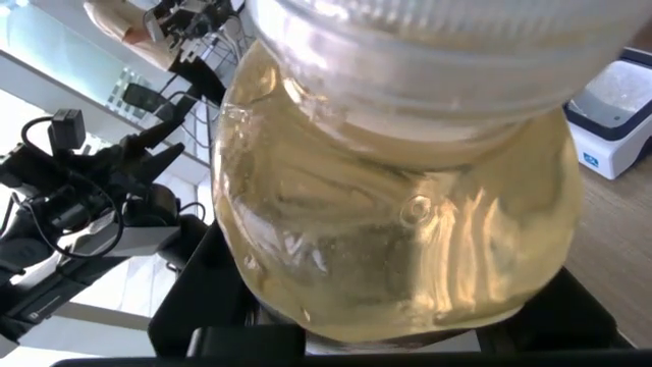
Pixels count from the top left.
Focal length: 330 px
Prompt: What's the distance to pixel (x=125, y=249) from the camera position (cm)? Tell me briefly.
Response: From where the picture was taken, pixel (x=125, y=249) is about 48.3 centimetres away.

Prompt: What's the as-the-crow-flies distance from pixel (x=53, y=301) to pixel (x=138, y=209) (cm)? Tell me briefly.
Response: The segment joining pixel (x=53, y=301) and pixel (x=138, y=209) has a length of 18.8 centimetres.

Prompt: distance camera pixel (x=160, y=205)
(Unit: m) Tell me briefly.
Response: Pixel (x=160, y=205) appears at a camera distance of 0.506 metres.

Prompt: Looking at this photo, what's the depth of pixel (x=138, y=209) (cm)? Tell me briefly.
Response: Measured from the camera, pixel (x=138, y=209) is 48.1 centimetres away.

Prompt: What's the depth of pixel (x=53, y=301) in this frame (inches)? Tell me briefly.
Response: The distance between the lens and pixel (x=53, y=301) is 19.2 inches.

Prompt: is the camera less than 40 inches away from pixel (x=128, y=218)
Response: Yes

